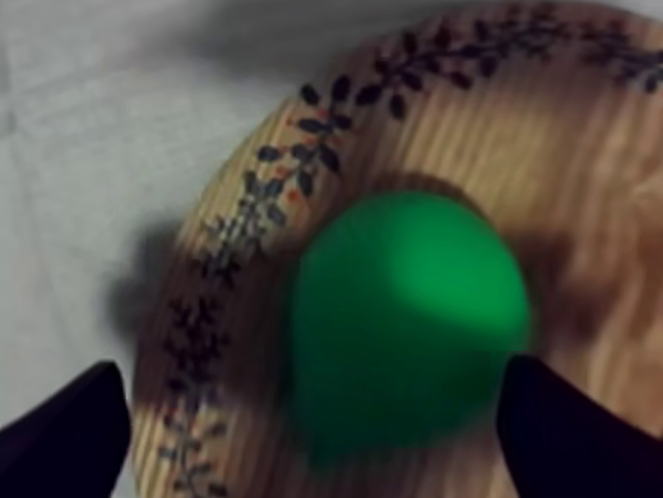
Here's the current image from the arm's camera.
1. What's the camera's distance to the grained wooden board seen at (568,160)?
About 180 mm from the camera.
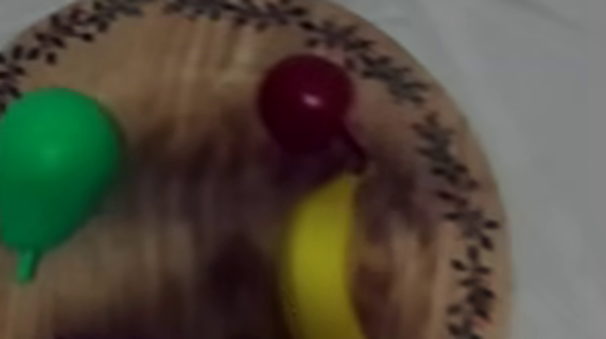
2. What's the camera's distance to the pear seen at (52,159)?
About 312 mm from the camera.
